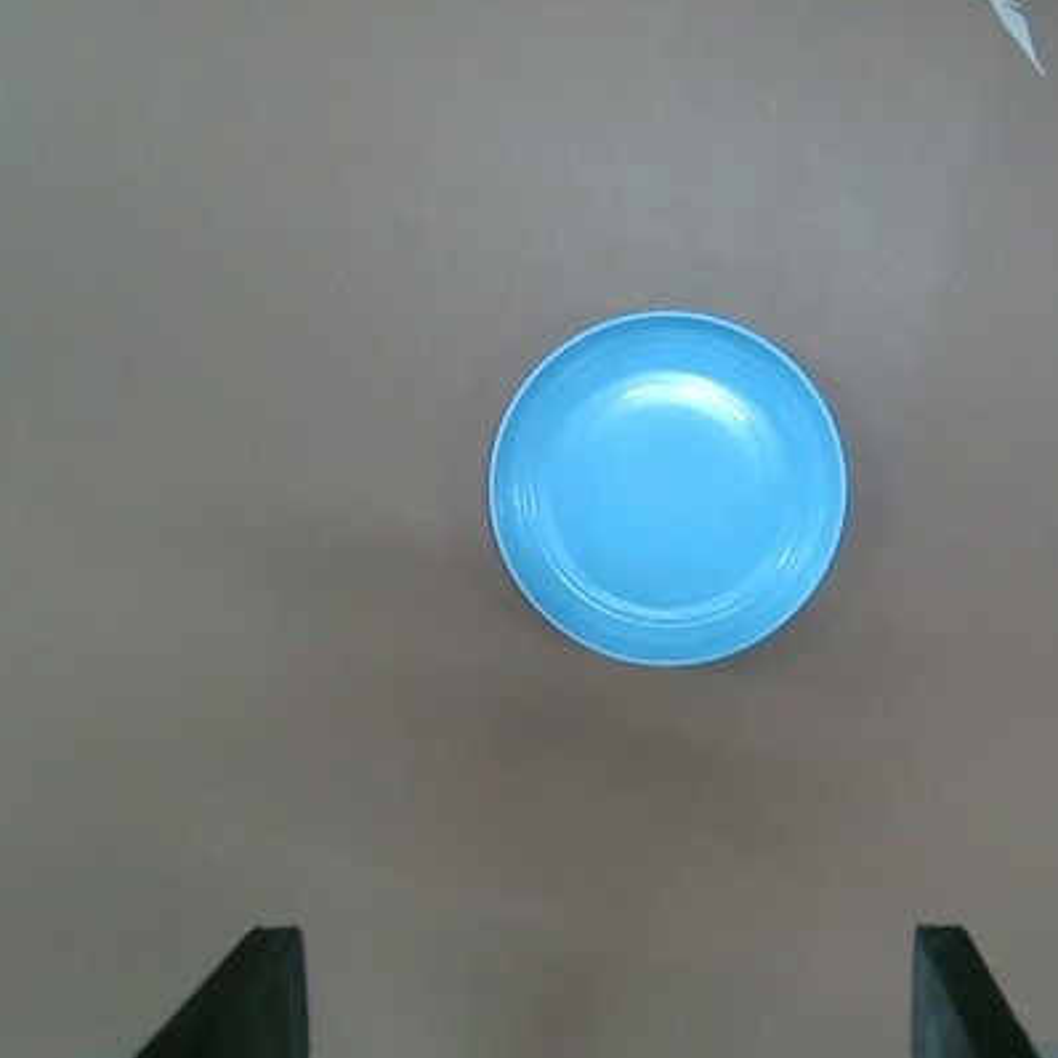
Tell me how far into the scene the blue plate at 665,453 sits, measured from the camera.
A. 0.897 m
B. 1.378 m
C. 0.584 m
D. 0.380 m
C
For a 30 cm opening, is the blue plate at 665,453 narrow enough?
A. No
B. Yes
B
